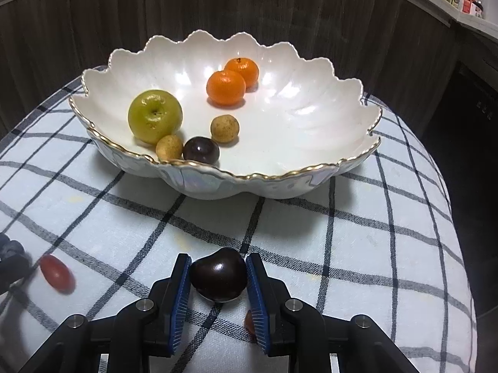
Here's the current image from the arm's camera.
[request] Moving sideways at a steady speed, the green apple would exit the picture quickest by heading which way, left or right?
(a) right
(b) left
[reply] (b)
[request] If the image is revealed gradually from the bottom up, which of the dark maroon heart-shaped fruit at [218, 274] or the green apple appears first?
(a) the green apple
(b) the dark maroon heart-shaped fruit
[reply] (b)
